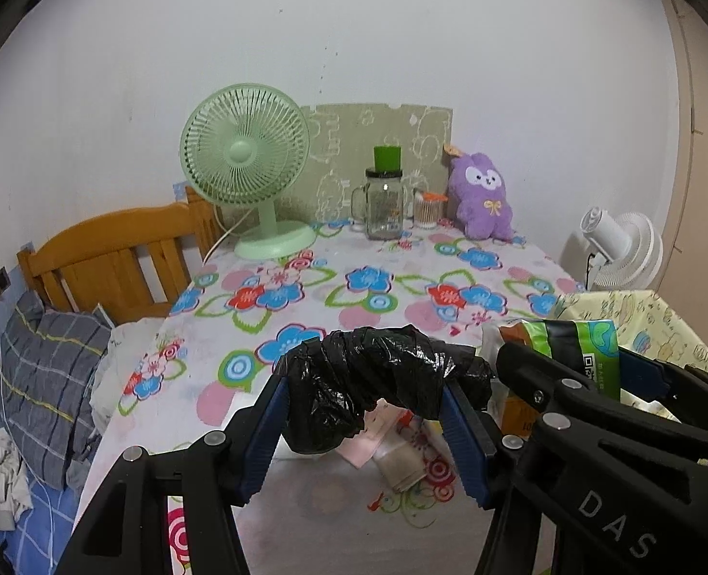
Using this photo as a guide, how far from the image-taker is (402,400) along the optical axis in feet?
0.358

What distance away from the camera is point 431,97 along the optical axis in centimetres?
56.4

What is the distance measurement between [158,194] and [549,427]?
826mm

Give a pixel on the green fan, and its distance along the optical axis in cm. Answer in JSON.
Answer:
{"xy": [247, 160], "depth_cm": 40.6}

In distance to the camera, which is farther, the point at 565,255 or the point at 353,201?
the point at 565,255

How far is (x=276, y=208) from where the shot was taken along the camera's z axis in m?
0.678

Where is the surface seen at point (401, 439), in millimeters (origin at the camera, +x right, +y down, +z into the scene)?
(39, 124, 219)

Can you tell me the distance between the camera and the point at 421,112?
0.584 metres

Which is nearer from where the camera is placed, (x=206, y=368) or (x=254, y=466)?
(x=254, y=466)

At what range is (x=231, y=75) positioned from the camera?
0.499m

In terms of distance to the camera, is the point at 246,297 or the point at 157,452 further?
the point at 246,297

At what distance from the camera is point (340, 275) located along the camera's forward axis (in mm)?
474

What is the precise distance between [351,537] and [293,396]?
0.470 ft

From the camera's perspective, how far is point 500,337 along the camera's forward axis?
113mm

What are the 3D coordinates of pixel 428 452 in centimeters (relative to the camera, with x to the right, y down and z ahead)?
(6.2, 13.6, 21.3)

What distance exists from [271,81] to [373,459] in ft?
2.293

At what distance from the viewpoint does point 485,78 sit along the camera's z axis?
1.746 feet

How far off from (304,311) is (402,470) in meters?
0.251
